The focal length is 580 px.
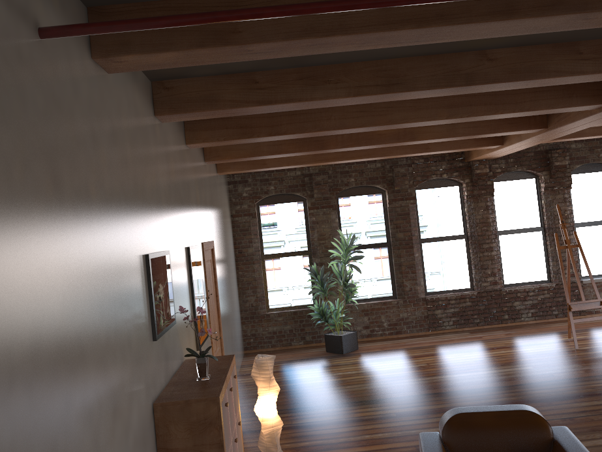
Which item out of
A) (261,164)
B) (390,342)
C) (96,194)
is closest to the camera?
(96,194)

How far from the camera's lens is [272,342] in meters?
10.7

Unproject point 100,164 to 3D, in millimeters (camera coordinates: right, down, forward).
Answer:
(-1008, -309, 2879)

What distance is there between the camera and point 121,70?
10.2 ft

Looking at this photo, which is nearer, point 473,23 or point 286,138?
point 473,23

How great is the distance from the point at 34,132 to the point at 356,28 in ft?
5.40

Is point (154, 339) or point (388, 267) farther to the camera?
point (388, 267)

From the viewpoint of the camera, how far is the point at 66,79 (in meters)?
2.48

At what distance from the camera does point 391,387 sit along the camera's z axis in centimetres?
757

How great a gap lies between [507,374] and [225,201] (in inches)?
198

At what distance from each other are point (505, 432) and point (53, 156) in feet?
11.4

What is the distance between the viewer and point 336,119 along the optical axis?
231 inches

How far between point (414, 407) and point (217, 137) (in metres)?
3.77

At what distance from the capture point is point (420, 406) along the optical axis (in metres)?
6.72

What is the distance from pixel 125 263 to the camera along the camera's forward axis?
10.4 feet

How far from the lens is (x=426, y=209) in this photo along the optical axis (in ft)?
35.9

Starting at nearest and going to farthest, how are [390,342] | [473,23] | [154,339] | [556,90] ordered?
[473,23] → [154,339] → [556,90] → [390,342]

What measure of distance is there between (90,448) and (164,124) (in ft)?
9.66

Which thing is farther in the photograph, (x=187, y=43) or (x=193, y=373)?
(x=193, y=373)

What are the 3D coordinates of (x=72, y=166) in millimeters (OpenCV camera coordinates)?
(-988, -257, 2472)

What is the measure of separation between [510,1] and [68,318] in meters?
2.59

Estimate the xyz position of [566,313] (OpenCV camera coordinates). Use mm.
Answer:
(4904, 1611, 10851)

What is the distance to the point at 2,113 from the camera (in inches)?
73.0
